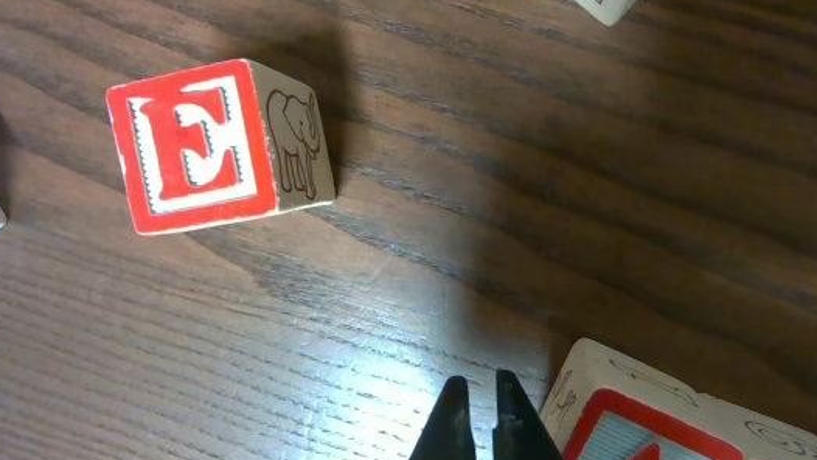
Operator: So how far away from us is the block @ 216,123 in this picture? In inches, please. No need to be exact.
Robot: 4
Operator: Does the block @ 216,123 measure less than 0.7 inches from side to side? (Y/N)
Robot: N
